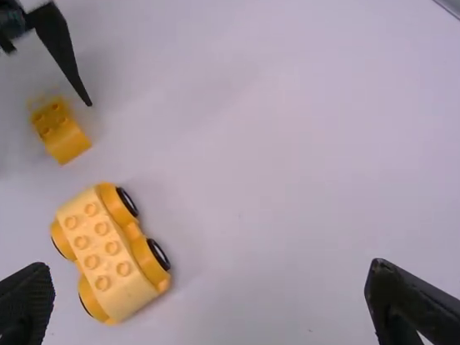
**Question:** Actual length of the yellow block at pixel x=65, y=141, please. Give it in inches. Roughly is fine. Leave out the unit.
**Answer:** 2

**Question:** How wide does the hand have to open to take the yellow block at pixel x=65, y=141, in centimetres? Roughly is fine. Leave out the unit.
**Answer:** 3

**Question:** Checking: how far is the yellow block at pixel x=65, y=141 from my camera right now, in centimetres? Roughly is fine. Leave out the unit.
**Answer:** 27

